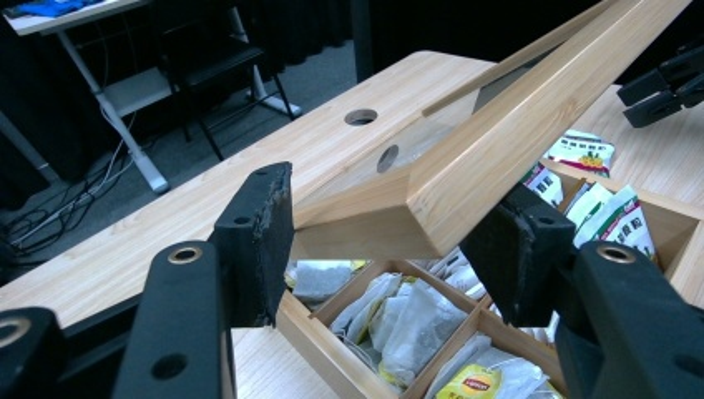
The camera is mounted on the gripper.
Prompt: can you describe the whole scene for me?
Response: a black gripper is holding the wood-framed, see-through lid of a wooden box over a light wood table. the box is split into compartments filled with tea bags and small packets. behind the table there's a dark chair, another desk and some cables on a grey floor.

Prompt: Need to know the nearer one: point [502, 185] or point [181, 230].
Response: Point [502, 185]

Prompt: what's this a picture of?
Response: a gripper holding up the lid of a divided wooden box full of tea bags and packets.

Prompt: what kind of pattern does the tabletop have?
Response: light wood grain

Prompt: Let me know the depth of point [332, 88].
Response: 225.0 cm

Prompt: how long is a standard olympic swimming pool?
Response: an olympic swimming pool is 50 metres long.

Prompt: The smooth wood-framed lid at pixel [533, 117] is how far from the camera?
Response: 8.6 cm

